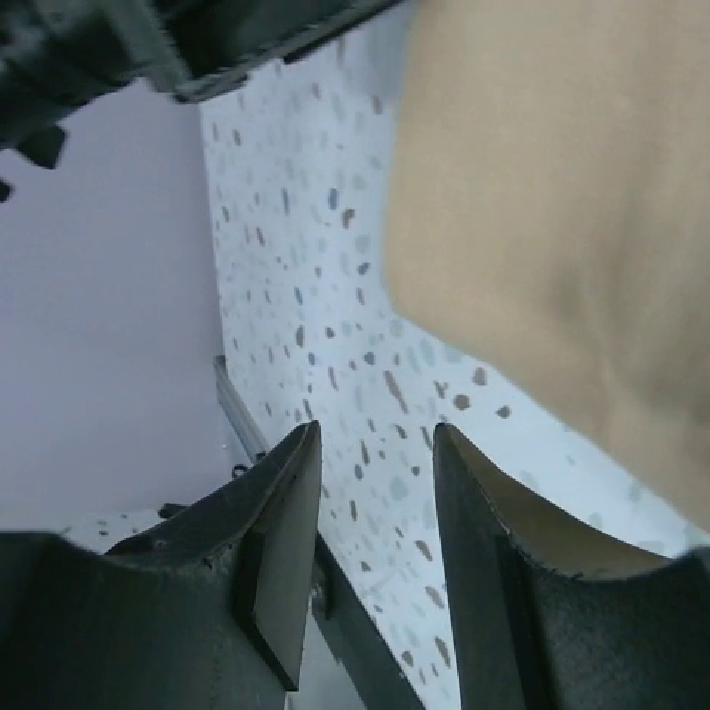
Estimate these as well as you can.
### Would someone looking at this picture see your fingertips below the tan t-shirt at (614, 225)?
Yes.

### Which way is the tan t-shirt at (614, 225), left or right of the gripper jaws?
Going by the photo, right.

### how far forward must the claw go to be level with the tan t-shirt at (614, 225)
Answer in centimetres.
The tan t-shirt at (614, 225) is 5.4 centimetres ahead.

